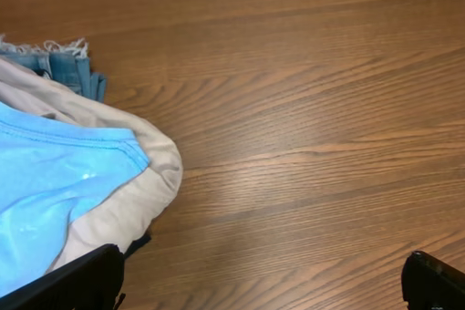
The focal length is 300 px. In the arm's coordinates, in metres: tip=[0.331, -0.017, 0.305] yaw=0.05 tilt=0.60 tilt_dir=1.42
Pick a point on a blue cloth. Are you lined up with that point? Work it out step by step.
Blue cloth: pixel (52, 165)
Where the gripper would land if lowered vertically: (232, 211)
Error right in the image: about -0.166 m
Error up in the image: about 0.046 m
Image right, in the arm's axes = (cos(yaw), sin(yaw)) = (cos(0.05), sin(0.05)) = (0.999, 0.050)
Image up, in the arm's axes = (-sin(yaw), cos(yaw)) = (-0.050, 0.999)
Move = error right * image right + error up * image up = -0.166 * (0.999, 0.050) + 0.046 * (-0.050, 0.999) = (-0.168, 0.038) m
New position = tip + move = (0.331, -0.017) + (-0.168, 0.038) = (0.163, 0.021) m
Length of the move = sqrt((-0.168)^2 + 0.038^2) = 0.172 m
Lined up (within 0.02 m)? 0.172 >= 0.02, so no
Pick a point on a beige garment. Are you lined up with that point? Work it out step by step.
Beige garment: pixel (115, 223)
Where the gripper would land if lowered vertically: (232, 211)
Error right in the image: about -0.121 m
Error up in the image: about -0.008 m
Image right, in the arm's axes = (cos(yaw), sin(yaw)) = (cos(0.05), sin(0.05)) = (0.999, 0.050)
Image up, in the arm's axes = (-sin(yaw), cos(yaw)) = (-0.050, 0.999)
Move = error right * image right + error up * image up = -0.121 * (0.999, 0.050) + (-0.008) * (-0.050, 0.999) = (-0.120, -0.014) m
New position = tip + move = (0.331, -0.017) + (-0.120, -0.014) = (0.211, -0.031) m
Length of the move = sqrt((-0.120)^2 + (-0.014)^2) = 0.121 m
Lined up (within 0.02 m)? 0.121 >= 0.02, so no
